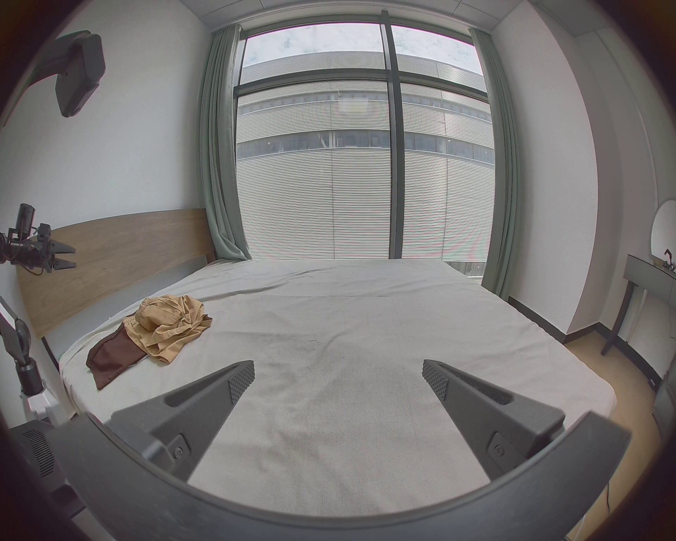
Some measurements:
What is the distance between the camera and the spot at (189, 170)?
1.146 m.
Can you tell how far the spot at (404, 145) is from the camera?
1.226 m.
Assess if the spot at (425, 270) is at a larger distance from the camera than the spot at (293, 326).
Yes.
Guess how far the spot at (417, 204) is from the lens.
1.351 m.
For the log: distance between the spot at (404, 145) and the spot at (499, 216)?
0.996 m.
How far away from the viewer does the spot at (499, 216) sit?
1.195 m.
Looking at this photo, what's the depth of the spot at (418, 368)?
0.390 m.
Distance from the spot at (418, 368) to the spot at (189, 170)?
1.955 m.
